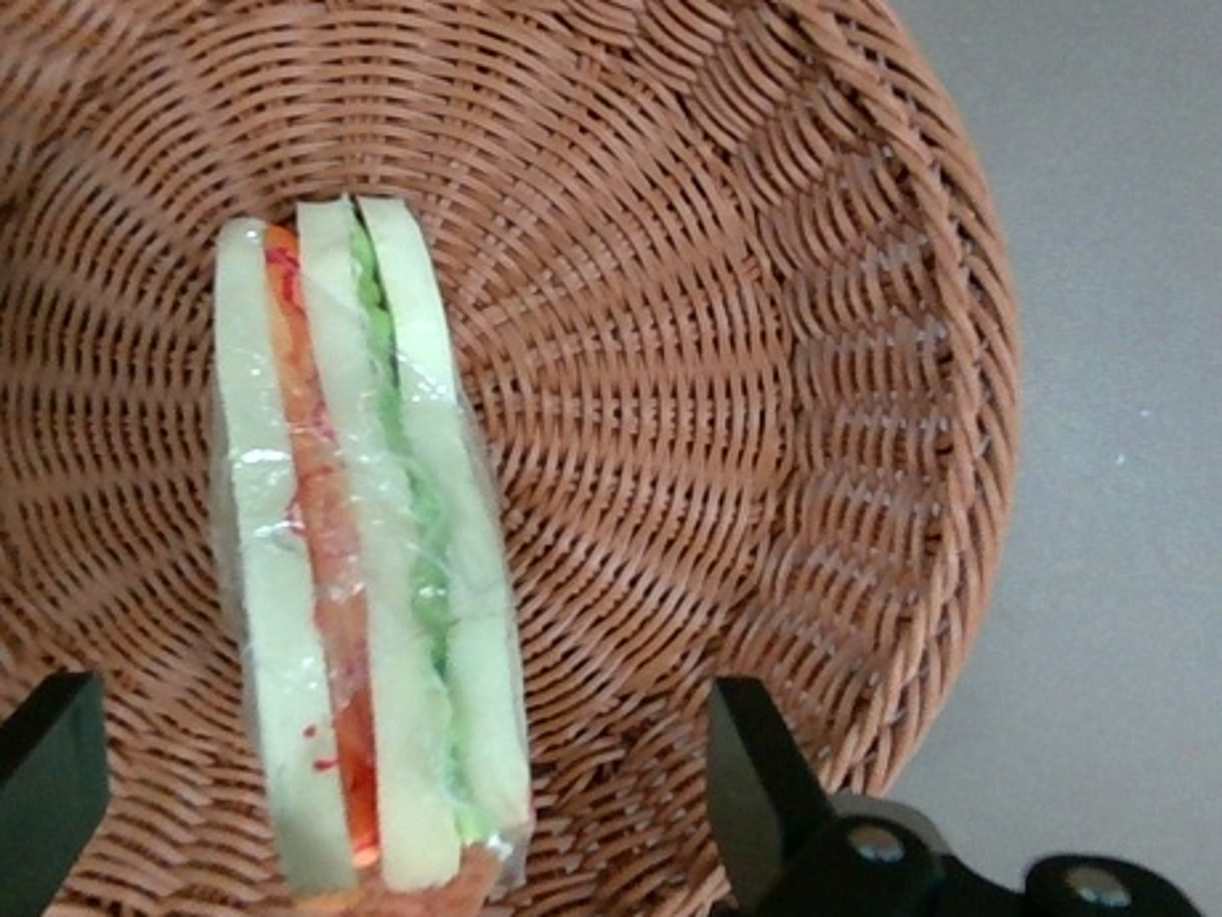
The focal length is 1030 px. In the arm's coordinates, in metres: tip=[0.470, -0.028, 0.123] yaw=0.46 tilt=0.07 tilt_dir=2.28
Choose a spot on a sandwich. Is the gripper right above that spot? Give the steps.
Sandwich: pixel (365, 567)
Spot straight below the gripper: (421, 661)
Offset right in the picture ≈ -0.011 m
Offset up in the picture ≈ 0.013 m
Picture right, in the arm's axes = (cos(yaw), sin(yaw)) = (cos(0.46), sin(0.46)) = (0.896, 0.444)
Picture up, in the arm's axes = (-sin(yaw), cos(yaw)) = (-0.444, 0.896)
Move = offset right × picture right + offset up × picture up = -0.011 × (0.896, 0.444) + 0.013 × (-0.444, 0.896) = (-0.016, 0.007) m
Goal = tip + move = (0.470, -0.028) + (-0.016, 0.007) = (0.454, -0.021) m
Distance to move = √((-0.016)² + 0.007²) = 0.017 m
Lined up (within 0.02 m)? 0.017 < 0.02, so yes
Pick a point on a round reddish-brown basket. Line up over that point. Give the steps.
Round reddish-brown basket: pixel (750, 248)
Spot straight below the gripper: (421, 661)
Offset right in the picture ≈ 0.078 m
Offset up in the picture ≈ 0.070 m
Picture right, in the arm's axes = (cos(yaw), sin(yaw)) = (cos(0.46), sin(0.46)) = (0.896, 0.444)
Picture up, in the arm's axes = (-sin(yaw), cos(yaw)) = (-0.444, 0.896)
Move = offset right × picture right + offset up × picture up = 0.078 × (0.896, 0.444) + 0.070 × (-0.444, 0.896) = (0.039, 0.097) m
Goal = tip + move = (0.470, -0.028) + (0.039, 0.097) = (0.509, 0.069) m
Distance to move = √(0.039² + 0.097²) = 0.105 m
Lined up to begin with (within 0.02 m)? 0.105 ≥ 0.02, so no
